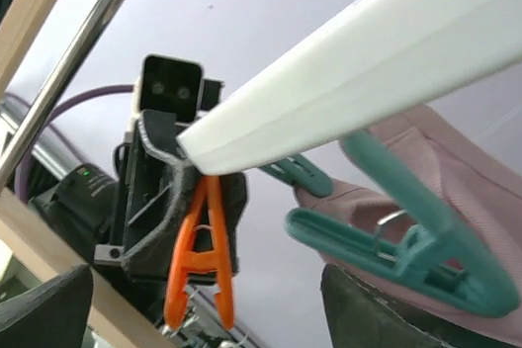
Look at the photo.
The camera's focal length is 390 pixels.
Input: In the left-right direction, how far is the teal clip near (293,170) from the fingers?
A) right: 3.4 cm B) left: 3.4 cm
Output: A) right: 3.4 cm
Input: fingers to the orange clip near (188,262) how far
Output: 1.0 cm.
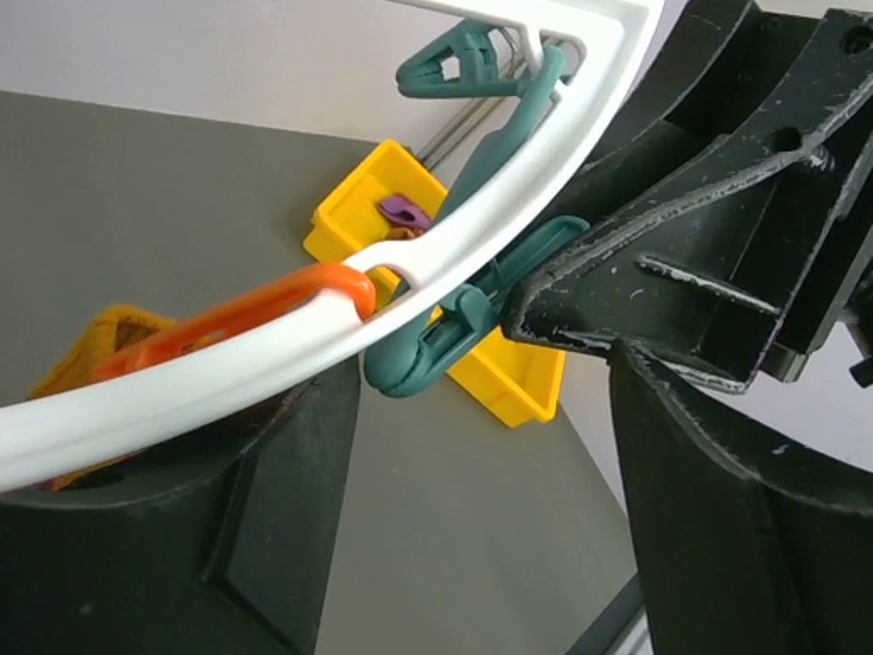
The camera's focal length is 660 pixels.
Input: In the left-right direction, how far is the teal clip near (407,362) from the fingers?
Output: Left: 1.5 cm.
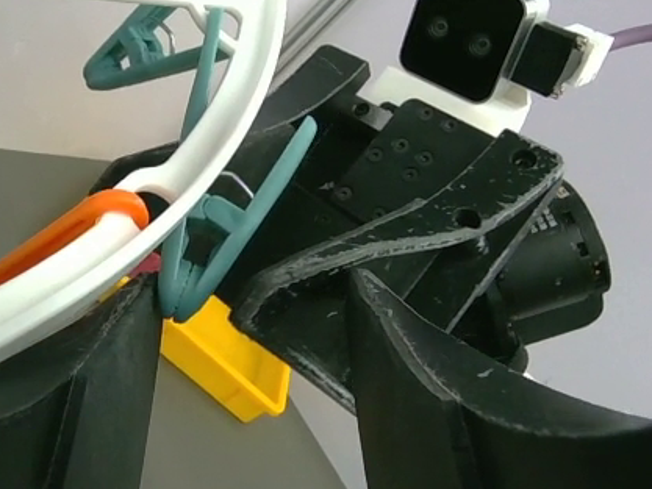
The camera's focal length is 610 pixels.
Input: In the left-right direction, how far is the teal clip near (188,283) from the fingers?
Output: Left: 1.5 cm.
